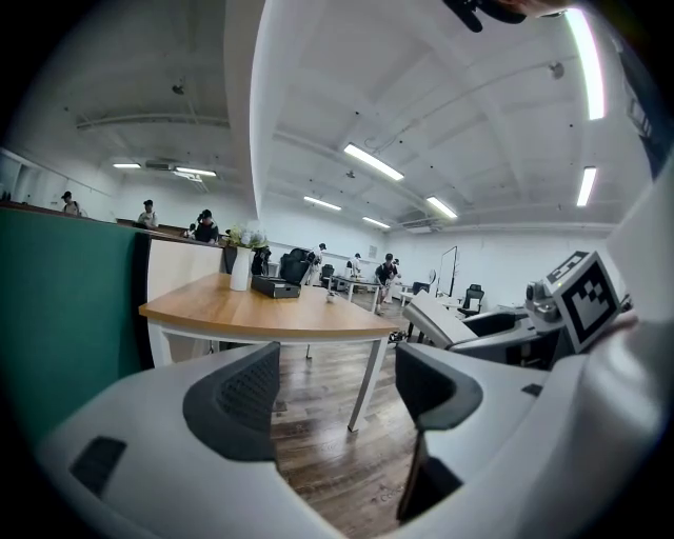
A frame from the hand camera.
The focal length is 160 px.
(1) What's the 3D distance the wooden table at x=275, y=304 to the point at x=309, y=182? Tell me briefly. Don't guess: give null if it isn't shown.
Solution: The Euclidean distance from the wooden table at x=275, y=304 to the point at x=309, y=182 measures 478 cm.
